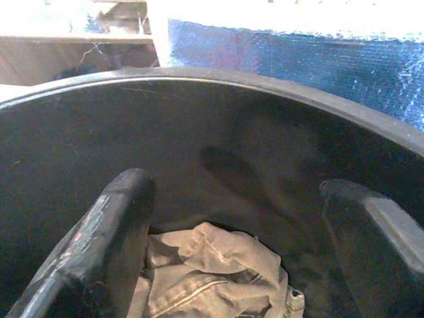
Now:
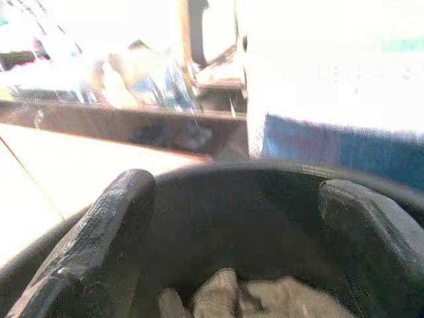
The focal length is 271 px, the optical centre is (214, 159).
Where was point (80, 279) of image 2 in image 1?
on the gripper
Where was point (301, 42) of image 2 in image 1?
out of view
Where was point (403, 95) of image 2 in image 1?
out of view
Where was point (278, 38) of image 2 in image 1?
out of view
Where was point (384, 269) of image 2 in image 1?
on the gripper
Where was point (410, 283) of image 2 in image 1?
on the gripper
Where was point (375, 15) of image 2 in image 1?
out of view
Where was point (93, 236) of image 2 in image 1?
on the gripper
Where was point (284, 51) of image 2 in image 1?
out of view
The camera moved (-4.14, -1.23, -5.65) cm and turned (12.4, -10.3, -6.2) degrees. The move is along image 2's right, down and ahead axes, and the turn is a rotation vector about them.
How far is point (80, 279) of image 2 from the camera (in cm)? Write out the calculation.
Match in image 1: it moves with the camera, so can't triangulate
Depth ≈ 5.5 cm
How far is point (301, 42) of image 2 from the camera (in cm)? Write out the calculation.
Match in image 1: out of view, so can't triangulate
Depth ≈ 25.1 cm
